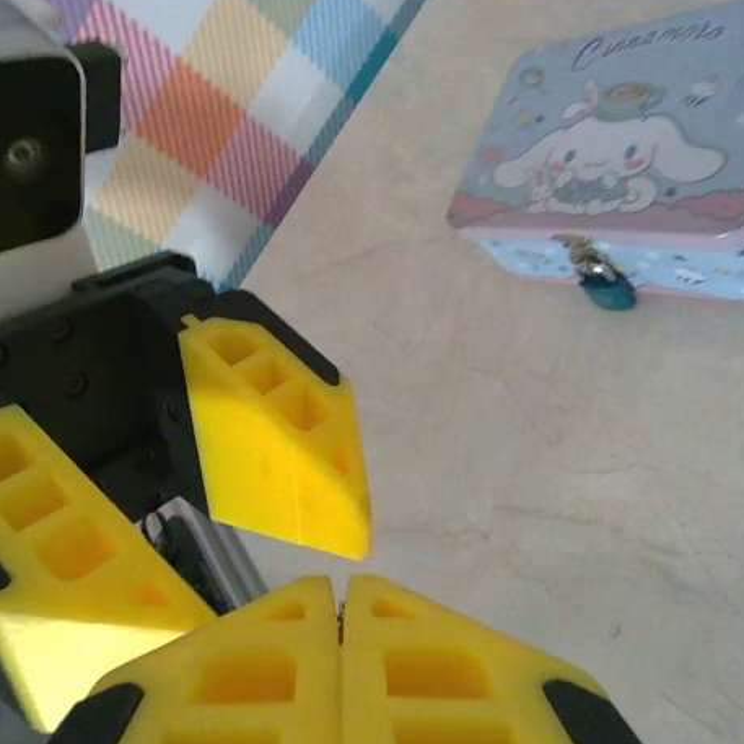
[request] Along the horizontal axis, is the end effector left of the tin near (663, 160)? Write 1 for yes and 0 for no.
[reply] 1
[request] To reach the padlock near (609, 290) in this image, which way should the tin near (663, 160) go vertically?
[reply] down
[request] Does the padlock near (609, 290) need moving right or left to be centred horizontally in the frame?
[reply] left
